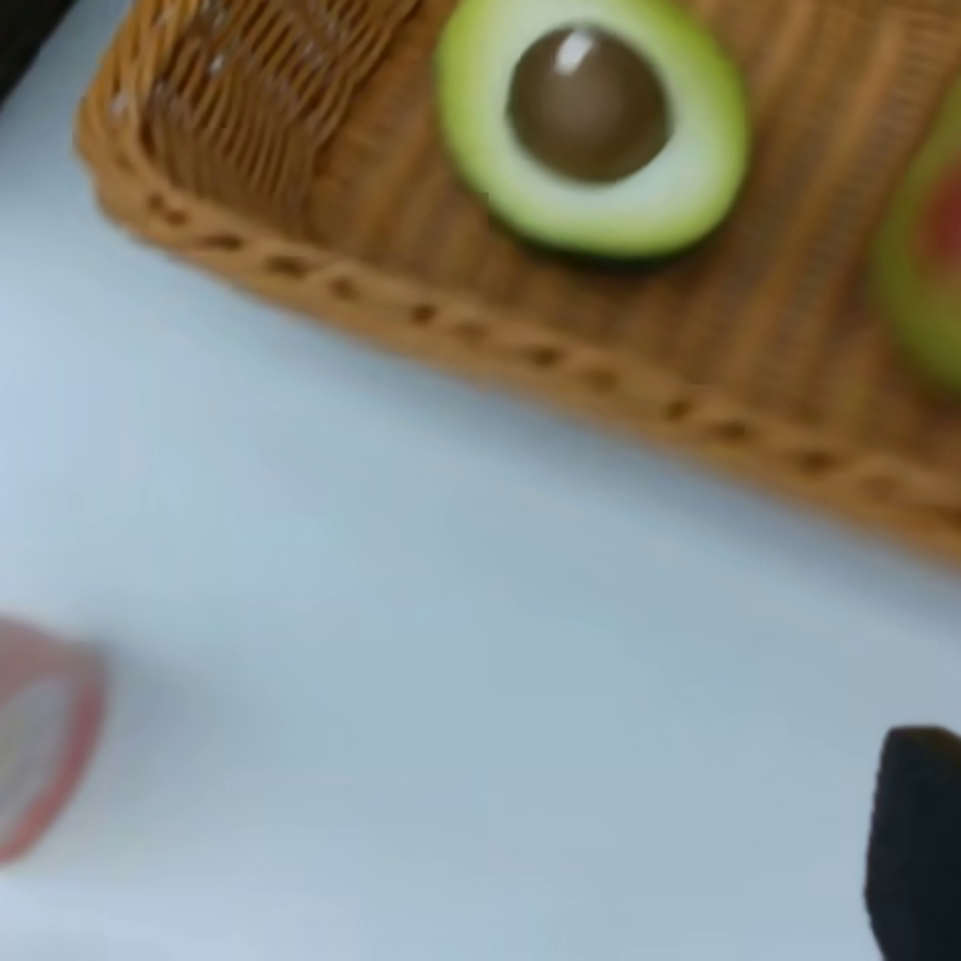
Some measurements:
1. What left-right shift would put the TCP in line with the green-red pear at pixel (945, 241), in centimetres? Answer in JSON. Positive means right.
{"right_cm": 11.0}
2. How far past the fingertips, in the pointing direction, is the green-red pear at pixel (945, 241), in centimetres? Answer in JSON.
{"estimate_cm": 13.8}
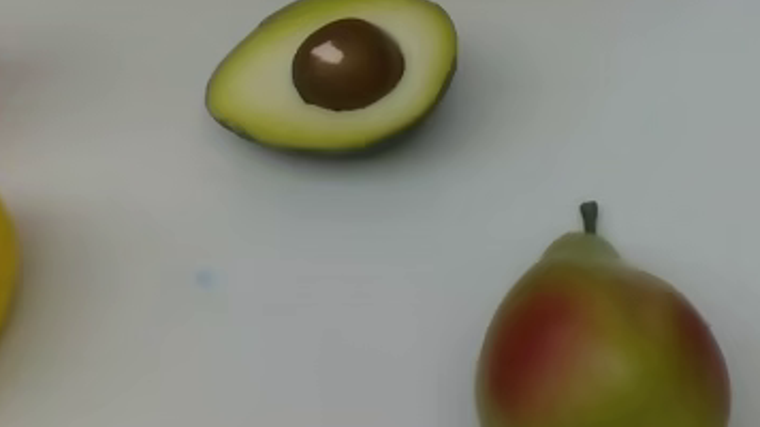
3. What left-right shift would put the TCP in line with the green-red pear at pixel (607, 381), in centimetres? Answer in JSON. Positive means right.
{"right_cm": 4.3}
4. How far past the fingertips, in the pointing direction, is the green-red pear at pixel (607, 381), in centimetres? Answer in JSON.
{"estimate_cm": 18.5}
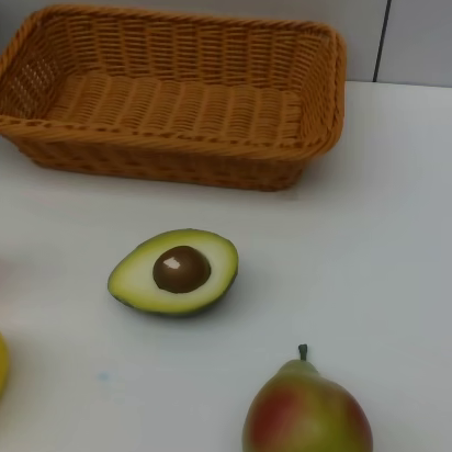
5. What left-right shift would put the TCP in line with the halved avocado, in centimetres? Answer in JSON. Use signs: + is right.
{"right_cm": -4.2}
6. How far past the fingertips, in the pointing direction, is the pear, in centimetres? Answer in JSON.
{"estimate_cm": 18.5}
